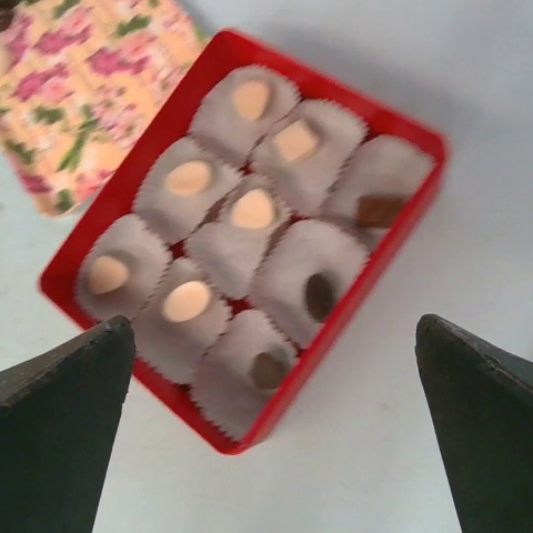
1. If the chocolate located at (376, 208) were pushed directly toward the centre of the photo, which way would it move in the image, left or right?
Left
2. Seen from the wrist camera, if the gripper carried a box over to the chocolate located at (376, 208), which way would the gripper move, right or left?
Right
